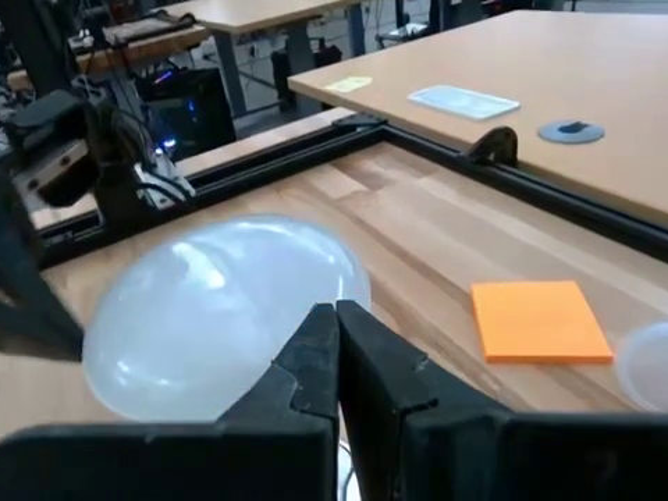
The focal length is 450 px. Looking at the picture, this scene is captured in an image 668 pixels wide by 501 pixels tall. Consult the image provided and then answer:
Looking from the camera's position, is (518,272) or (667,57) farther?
(667,57)

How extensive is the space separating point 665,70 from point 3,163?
904 millimetres

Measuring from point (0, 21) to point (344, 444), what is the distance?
47.9 centimetres

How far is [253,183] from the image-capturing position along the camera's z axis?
1.905 feet

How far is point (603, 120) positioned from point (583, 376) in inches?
17.99

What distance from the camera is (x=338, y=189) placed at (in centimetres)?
55.2

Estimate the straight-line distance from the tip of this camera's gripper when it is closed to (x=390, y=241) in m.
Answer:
0.34

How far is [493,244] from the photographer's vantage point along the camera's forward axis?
16.81 inches

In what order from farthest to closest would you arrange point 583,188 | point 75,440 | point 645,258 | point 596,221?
point 583,188 → point 596,221 → point 645,258 → point 75,440

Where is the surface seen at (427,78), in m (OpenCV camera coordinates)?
(0.180, -0.334, 0.897)

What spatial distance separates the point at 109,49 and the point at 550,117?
1.67m

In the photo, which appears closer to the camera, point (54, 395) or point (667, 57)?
point (54, 395)

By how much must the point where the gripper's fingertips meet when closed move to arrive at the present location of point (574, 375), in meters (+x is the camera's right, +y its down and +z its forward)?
(0.151, 0.061, 0.193)

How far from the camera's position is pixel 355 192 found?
1.770ft

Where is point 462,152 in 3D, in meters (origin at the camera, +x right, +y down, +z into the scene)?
(0.149, -0.115, 0.544)

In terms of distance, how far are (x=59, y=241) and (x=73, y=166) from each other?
321 millimetres

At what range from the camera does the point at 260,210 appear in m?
0.53

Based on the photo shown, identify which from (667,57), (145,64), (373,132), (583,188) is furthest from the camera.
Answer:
(145,64)

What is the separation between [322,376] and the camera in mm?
69

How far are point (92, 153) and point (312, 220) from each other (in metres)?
0.29

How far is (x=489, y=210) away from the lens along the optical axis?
47.2 centimetres

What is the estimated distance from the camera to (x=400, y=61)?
103.1 centimetres

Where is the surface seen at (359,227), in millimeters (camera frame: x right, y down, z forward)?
(26, -24, 478)

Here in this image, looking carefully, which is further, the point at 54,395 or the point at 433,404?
the point at 54,395

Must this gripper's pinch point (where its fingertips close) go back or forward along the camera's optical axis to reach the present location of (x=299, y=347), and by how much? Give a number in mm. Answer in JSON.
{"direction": "back", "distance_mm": 31}

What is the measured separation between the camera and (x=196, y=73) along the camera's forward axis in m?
2.45

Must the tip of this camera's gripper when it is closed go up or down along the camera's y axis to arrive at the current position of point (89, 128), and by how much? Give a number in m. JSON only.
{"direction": "up", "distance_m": 0.080}
